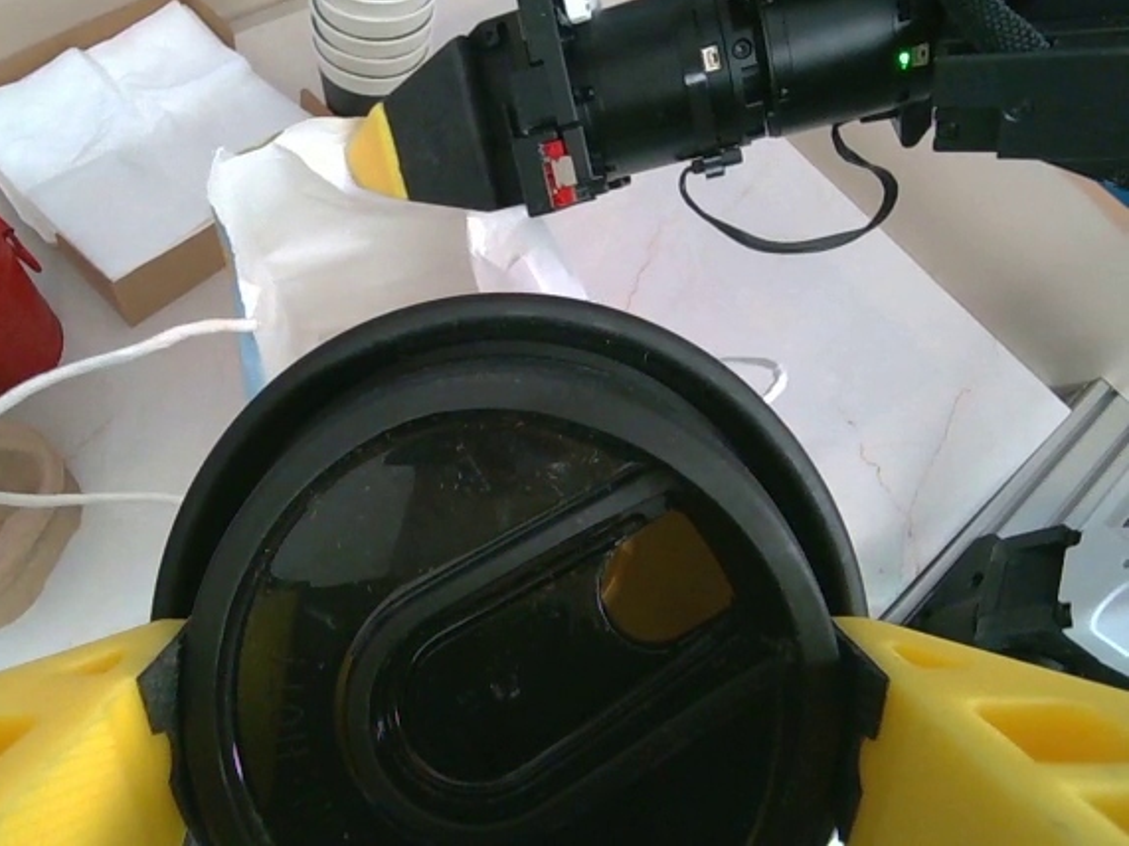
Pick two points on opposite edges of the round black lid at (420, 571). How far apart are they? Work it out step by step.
Actual span: about 8.1 cm
Endpoints: (165, 571), (845, 571)
Apparent span = 845 - 165 = 680 px
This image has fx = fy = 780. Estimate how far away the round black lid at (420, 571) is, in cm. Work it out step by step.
Depth = focal length * actual span / apparent span = 780 * 8.1 / 680 = 9.3 cm
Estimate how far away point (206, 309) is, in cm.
56.7
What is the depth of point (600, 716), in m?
0.085
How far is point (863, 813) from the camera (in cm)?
8.0
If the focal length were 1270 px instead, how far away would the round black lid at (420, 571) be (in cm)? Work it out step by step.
Depth = focal length * actual span / apparent span = 1270 * 8.1 / 680 = 15.1 cm
